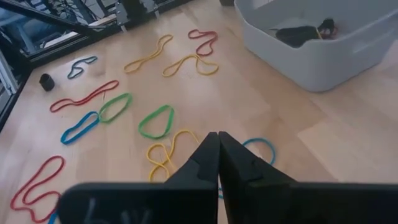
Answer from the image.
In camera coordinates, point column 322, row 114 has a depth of 24 centimetres.
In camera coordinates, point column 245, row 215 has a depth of 6 centimetres.
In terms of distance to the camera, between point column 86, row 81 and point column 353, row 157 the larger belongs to point column 86, row 81.
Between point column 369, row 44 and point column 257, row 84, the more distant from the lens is point column 257, row 84.
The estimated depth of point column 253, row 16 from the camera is 35 centimetres.
